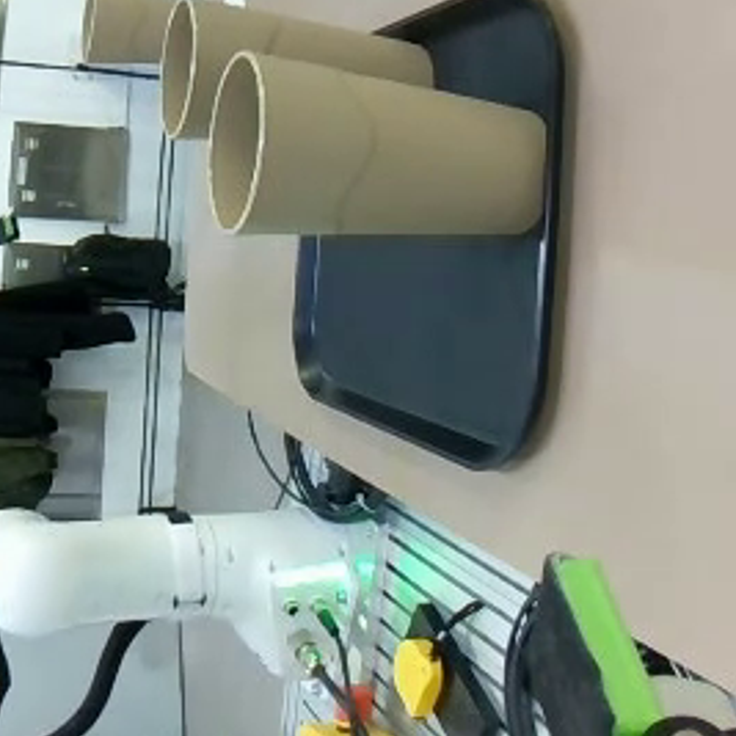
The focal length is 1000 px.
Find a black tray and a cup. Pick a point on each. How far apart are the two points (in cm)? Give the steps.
Black tray: at (420, 329), depth ≈ 61.5 cm
Cup: at (323, 150), depth ≈ 43.2 cm
Offset in the image plane ≈ 11.2 cm
Depth offset = 61.5 - 43.2 = 18.3 cm
Distance = sqrt(offset in the image plane^2 + depth offset^2) = sqrt(11.2^2 + 18.3^2) = 21.5 cm
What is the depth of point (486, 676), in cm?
76.9
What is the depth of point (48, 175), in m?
4.19
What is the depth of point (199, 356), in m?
1.11
